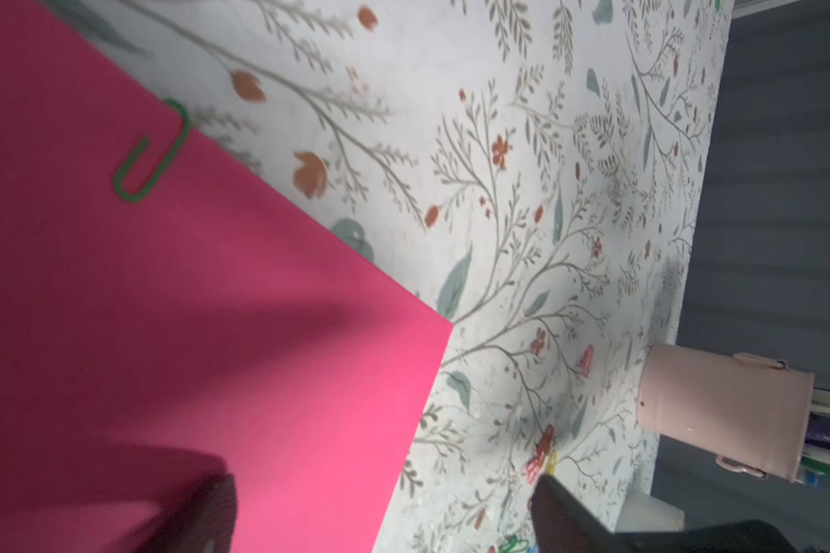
Query: For a straight-on approach to the green paperclip at (149, 154), what lateral and vertical repositioning does the gripper need first?
A: left: 4.7 cm, down: 7.6 cm B: right: 4.7 cm, down: 7.6 cm C: left: 4.7 cm, up: 7.6 cm D: right: 4.7 cm, up: 7.6 cm
Result: C
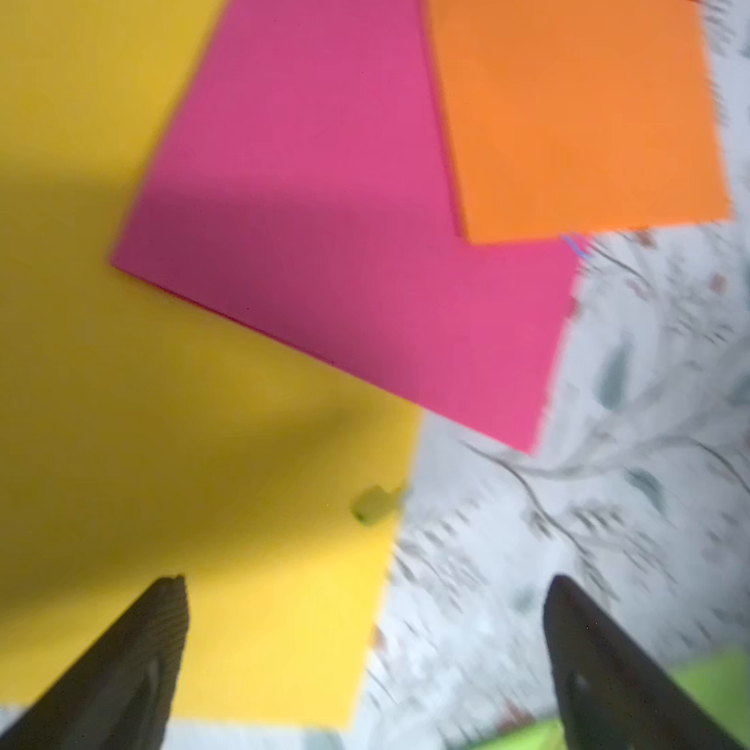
Query: For a straight-on approach to the mostly hidden yellow sheet at (22, 390), what lateral and vertical repositioning does the gripper need first?
A: right: 8.5 cm, up: 2.5 cm B: left: 8.5 cm, down: 2.5 cm C: left: 8.5 cm, up: 2.5 cm D: right: 8.5 cm, down: 2.5 cm
Result: C
